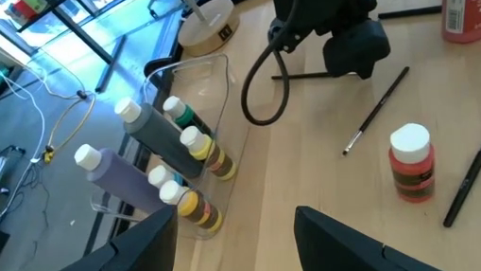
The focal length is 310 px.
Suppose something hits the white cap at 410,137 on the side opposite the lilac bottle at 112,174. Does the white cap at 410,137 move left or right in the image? left
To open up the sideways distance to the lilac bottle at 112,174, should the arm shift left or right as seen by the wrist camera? right
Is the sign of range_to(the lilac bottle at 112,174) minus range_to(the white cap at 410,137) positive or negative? positive
